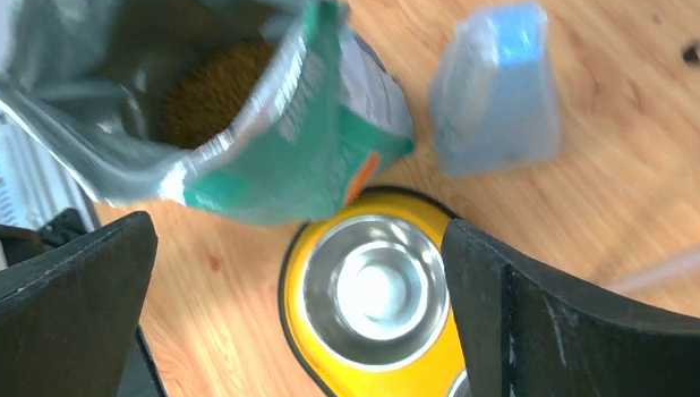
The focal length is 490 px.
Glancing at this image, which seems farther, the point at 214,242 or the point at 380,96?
the point at 214,242

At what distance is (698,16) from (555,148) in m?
0.199

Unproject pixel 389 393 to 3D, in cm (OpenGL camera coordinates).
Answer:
(3.3, -16.7, -43.4)

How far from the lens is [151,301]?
0.556 meters

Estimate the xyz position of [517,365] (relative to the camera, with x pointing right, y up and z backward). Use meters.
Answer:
(0.032, -0.032, -0.098)

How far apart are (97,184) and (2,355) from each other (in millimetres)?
125

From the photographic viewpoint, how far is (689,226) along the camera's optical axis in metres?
0.447

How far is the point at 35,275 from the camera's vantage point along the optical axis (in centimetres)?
9.3

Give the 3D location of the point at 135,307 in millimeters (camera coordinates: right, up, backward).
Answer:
(-59, -30, -132)

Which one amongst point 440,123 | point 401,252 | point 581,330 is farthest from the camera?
point 401,252

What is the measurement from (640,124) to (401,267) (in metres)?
0.263

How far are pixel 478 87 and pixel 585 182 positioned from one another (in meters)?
0.202

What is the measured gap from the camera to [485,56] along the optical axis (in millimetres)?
313

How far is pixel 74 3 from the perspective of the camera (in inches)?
8.18

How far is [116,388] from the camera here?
0.120 m

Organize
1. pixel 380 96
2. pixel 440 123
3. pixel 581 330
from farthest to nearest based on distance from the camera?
pixel 440 123
pixel 380 96
pixel 581 330

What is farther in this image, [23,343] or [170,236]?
[170,236]

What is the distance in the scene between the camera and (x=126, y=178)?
0.614 feet

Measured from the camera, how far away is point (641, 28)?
49.0 cm

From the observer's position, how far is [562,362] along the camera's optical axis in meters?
0.080

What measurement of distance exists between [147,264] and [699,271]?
0.468 m

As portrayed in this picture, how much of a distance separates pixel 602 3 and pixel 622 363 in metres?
0.541

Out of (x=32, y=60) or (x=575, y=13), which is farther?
(x=575, y=13)
